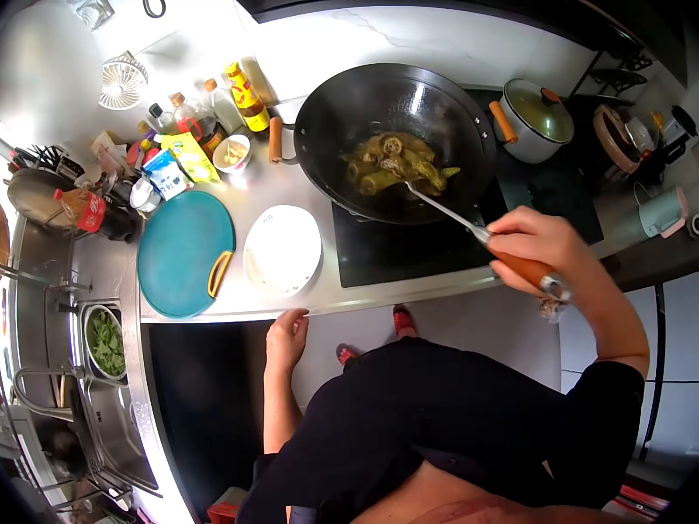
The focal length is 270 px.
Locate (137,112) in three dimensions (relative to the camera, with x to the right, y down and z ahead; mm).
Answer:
(-616, -419, 500)

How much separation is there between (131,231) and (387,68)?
0.919m

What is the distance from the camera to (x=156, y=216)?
66.7 cm

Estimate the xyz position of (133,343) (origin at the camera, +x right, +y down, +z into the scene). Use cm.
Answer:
(-63.7, 25.6, 58.0)

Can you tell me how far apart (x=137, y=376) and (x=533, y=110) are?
1261 millimetres

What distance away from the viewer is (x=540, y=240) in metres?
0.197

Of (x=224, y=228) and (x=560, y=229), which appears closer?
(x=560, y=229)

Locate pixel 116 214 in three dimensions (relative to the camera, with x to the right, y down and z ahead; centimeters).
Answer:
(-71.9, -13.4, 58.6)

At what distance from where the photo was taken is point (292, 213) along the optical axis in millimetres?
607

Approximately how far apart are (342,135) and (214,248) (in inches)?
16.49

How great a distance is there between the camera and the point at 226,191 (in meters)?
0.684

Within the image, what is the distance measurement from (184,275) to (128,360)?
1.180 ft

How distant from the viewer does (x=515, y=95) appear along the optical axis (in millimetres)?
439

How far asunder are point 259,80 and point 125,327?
0.818 m

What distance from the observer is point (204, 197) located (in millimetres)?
678

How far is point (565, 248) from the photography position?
186 millimetres

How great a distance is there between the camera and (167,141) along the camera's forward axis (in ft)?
1.723

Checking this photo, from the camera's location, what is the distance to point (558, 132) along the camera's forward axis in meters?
0.464

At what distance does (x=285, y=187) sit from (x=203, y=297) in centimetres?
36.5

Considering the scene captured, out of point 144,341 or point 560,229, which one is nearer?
point 560,229
